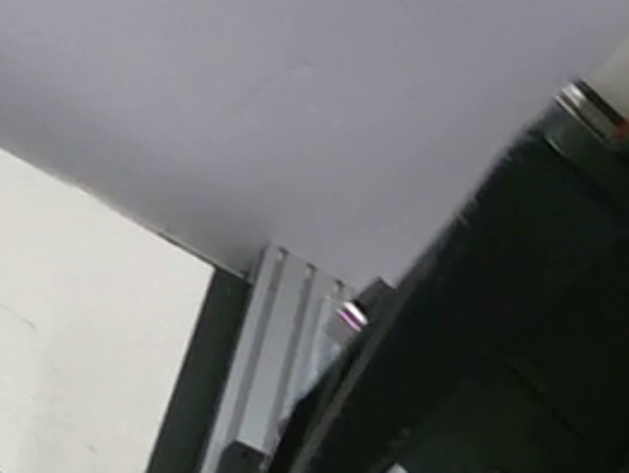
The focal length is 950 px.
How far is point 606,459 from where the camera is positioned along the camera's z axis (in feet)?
0.561

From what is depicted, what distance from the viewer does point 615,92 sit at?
6.38 inches

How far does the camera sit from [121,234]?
74.1cm

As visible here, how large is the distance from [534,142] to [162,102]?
2.047 ft

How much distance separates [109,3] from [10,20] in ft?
0.265

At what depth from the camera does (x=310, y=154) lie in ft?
2.500

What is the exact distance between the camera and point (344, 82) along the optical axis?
71.6 centimetres

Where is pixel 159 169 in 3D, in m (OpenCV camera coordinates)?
(-0.129, -0.054, 0.790)

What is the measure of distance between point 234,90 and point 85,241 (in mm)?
160

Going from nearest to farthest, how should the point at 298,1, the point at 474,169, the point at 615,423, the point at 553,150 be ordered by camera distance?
the point at 553,150 → the point at 615,423 → the point at 298,1 → the point at 474,169

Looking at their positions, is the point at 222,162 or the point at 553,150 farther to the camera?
the point at 222,162

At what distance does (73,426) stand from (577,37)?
426mm

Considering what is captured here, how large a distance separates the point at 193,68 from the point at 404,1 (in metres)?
0.164

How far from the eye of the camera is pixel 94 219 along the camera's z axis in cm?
73.5

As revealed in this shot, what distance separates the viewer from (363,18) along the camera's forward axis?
2.229 feet

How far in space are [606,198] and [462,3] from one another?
0.541m

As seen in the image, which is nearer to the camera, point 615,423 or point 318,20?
point 615,423

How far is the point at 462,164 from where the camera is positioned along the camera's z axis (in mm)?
748

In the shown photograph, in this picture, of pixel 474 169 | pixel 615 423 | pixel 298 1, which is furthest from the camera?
pixel 474 169

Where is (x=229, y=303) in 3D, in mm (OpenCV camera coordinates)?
(-70, 55, 765)

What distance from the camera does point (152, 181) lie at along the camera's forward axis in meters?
0.800

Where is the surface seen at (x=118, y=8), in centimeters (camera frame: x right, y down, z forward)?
(-14.1, -16.2, 69.9)

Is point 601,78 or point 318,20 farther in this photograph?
point 318,20
